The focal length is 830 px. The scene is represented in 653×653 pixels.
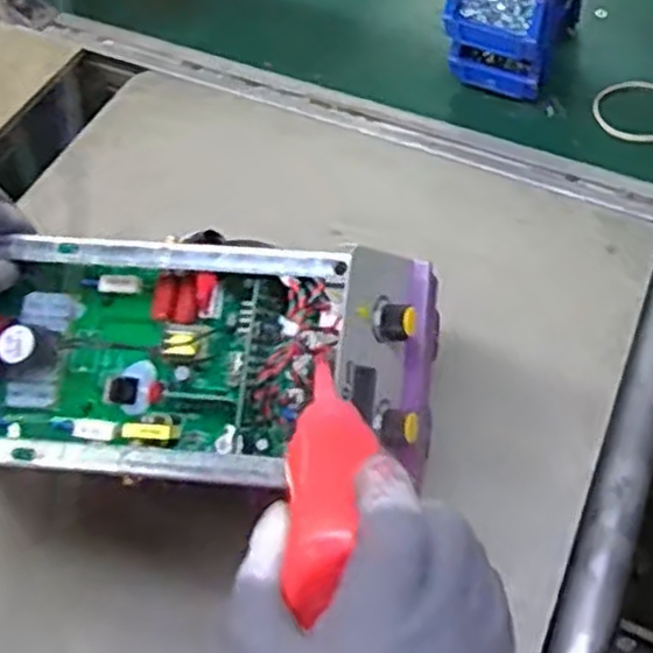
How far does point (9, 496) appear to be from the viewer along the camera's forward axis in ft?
2.37

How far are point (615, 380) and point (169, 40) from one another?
0.64 meters

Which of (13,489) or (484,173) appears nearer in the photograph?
(13,489)

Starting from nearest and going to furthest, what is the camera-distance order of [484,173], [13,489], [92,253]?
[92,253]
[13,489]
[484,173]

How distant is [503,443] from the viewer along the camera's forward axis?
0.67m

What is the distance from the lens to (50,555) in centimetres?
71.7

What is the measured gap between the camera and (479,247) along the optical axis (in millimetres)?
757

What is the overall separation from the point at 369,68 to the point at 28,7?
40.7 cm

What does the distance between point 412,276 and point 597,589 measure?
28.7cm

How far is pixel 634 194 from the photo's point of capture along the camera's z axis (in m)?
0.76

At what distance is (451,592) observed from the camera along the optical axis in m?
0.31

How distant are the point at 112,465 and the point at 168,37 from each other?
2.090 ft

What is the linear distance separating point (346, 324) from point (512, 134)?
1.472 feet

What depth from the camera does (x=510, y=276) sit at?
74.0 centimetres

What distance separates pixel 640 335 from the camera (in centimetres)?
70.4

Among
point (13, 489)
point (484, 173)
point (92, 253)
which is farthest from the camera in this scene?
point (484, 173)

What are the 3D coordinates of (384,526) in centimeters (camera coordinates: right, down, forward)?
(2.2, 6.6, 30.7)

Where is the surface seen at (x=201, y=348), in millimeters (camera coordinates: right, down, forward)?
(-68, 8, 498)

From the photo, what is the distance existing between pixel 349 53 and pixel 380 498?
2.288ft

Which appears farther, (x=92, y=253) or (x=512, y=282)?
(x=512, y=282)

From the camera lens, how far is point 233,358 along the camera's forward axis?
1.665ft

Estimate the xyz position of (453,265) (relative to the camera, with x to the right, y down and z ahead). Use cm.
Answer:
(11.5, -5.6, 74.4)
